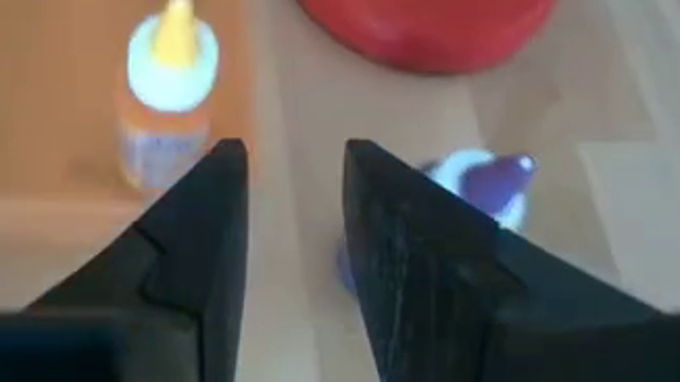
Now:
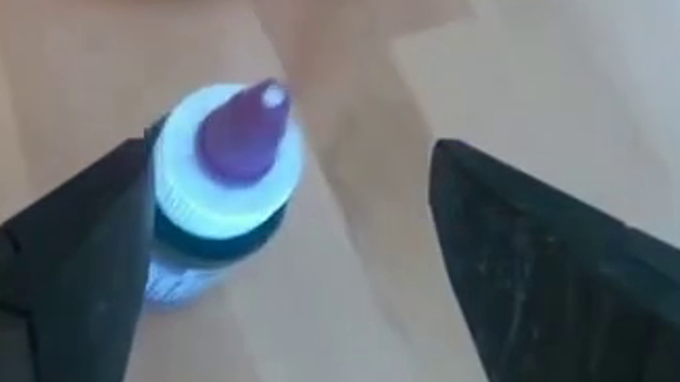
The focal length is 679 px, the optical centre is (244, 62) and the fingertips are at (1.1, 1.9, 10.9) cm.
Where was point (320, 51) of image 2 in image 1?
[517, 141]
